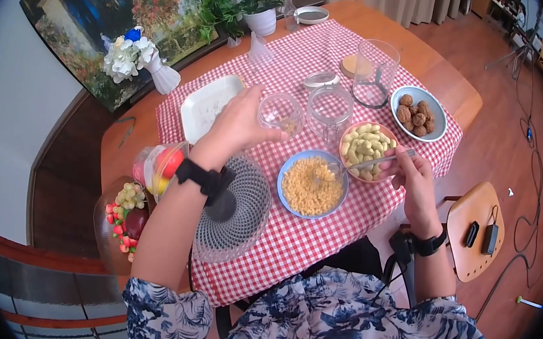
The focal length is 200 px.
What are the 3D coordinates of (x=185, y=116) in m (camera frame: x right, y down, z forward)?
(-0.248, -0.149, 0.537)

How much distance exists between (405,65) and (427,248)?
2.036ft

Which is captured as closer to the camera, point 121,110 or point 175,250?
point 175,250

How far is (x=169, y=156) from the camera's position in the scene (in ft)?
1.370

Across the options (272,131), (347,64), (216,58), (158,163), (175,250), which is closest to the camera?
(175,250)

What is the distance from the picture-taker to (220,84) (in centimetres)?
57.0

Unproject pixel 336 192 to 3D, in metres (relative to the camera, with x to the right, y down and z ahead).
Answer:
(0.130, 0.048, 0.396)

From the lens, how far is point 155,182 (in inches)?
15.93

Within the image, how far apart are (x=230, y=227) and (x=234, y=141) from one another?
0.218 m

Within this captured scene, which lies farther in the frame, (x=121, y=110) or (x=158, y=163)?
(x=121, y=110)

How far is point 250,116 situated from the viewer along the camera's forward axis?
0.291m

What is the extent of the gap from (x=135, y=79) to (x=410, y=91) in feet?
3.241

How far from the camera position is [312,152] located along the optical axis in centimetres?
43.8

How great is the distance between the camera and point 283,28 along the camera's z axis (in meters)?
0.664

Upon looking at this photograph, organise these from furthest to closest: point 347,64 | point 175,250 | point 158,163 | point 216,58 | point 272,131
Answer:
1. point 216,58
2. point 347,64
3. point 158,163
4. point 272,131
5. point 175,250

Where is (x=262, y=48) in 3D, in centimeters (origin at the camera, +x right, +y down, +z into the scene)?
(-2.9, -42.2, 62.0)

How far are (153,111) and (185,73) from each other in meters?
0.215

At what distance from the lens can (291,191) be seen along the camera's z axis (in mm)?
412

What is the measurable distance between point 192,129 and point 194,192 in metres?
0.335

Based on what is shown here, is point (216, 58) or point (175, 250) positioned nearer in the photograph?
point (175, 250)

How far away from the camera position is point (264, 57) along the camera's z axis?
60.9 cm

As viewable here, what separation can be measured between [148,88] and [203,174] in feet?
2.336

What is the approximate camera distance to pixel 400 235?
0.287 meters
